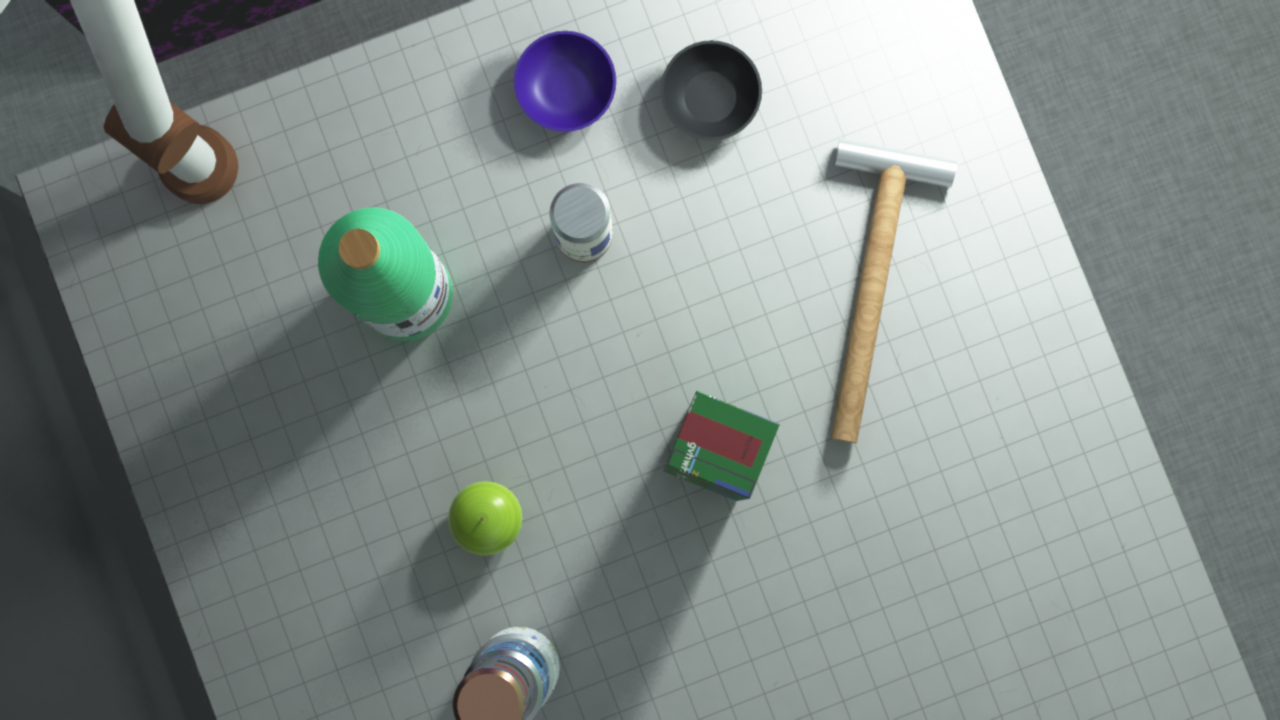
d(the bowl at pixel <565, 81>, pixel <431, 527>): 43 cm
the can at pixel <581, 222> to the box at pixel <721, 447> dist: 24 cm
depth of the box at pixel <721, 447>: 160 cm
